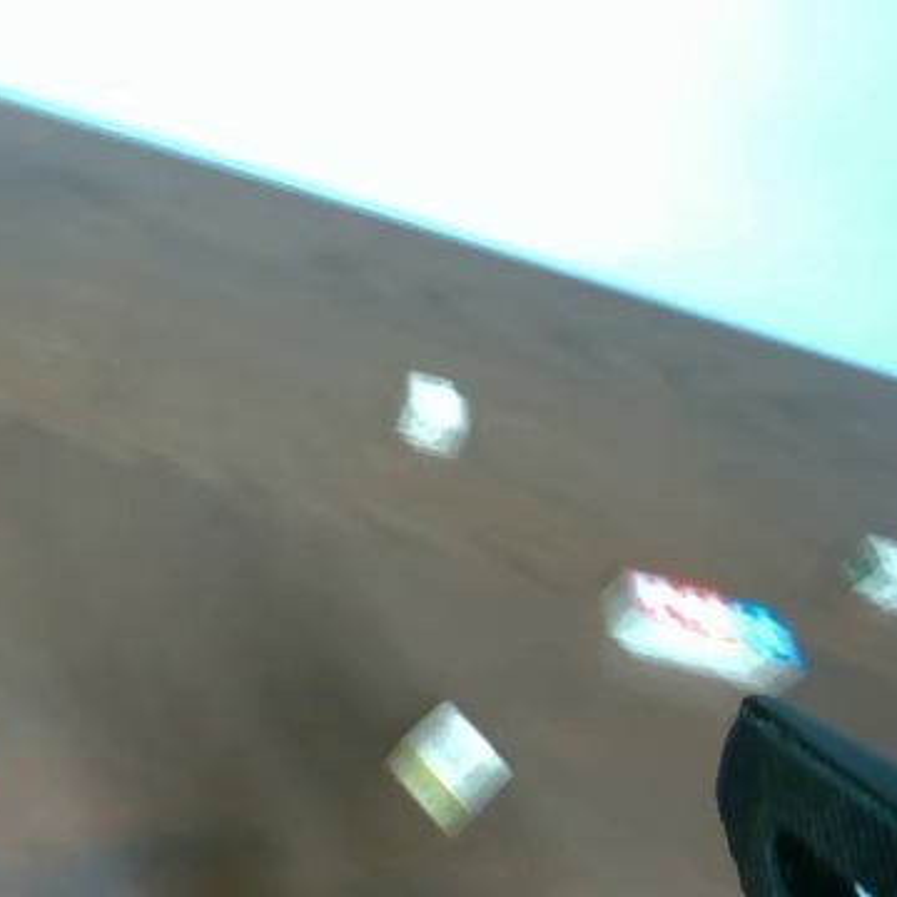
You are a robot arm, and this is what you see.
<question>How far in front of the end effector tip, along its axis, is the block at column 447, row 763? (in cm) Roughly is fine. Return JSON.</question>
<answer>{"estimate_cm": 18}</answer>
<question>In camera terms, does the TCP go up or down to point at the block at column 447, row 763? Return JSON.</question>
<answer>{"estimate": "down"}</answer>
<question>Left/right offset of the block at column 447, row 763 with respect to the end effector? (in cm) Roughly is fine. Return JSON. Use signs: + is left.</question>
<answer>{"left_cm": -4}</answer>
